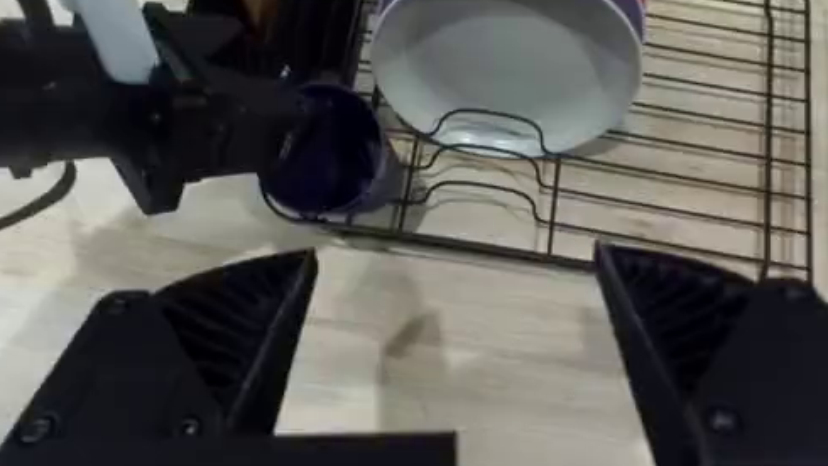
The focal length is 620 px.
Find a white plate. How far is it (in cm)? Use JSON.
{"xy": [509, 70], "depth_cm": 41.9}
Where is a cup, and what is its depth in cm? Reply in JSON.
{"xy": [328, 154], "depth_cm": 36.7}
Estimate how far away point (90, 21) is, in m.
0.221
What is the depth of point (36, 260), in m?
0.448
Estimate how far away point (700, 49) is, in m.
0.513
